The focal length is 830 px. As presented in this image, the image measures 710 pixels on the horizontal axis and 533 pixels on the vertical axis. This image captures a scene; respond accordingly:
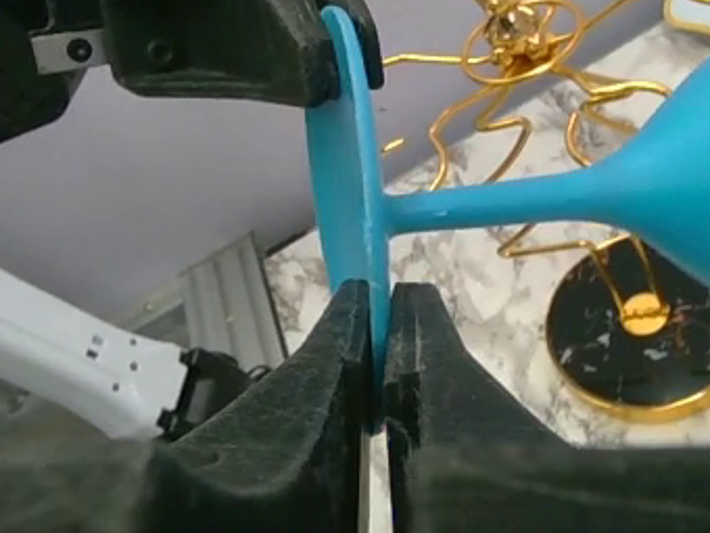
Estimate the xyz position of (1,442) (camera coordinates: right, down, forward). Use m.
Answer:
(-0.347, 0.171, 0.856)

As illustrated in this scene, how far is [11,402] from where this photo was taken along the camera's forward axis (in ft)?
2.856

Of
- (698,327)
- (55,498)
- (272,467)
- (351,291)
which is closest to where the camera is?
(55,498)

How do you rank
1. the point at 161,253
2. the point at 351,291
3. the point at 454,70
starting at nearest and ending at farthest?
the point at 351,291 → the point at 454,70 → the point at 161,253

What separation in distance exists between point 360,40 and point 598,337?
0.495 meters

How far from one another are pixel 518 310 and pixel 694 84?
53.6 cm

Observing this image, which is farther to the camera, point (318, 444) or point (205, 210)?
point (205, 210)

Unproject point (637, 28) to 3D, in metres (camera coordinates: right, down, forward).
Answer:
(0.298, -0.250, 0.826)

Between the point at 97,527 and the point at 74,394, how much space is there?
553 millimetres

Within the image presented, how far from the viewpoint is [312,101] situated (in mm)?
145

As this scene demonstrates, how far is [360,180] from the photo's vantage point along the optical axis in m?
0.138

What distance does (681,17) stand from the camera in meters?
0.739

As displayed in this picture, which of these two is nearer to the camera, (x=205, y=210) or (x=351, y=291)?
(x=351, y=291)

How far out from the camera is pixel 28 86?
1.040 feet

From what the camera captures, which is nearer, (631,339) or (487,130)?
(631,339)

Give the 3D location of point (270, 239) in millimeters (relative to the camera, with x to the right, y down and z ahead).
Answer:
(-91, -31, 908)

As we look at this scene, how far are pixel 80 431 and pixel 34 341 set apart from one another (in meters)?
0.308

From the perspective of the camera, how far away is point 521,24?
15.53 inches

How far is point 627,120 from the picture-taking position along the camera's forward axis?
2.410ft

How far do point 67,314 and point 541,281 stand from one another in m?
0.365

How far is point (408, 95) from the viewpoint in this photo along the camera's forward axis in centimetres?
81.9

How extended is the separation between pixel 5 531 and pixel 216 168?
81.5 cm

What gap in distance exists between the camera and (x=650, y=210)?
0.481 ft
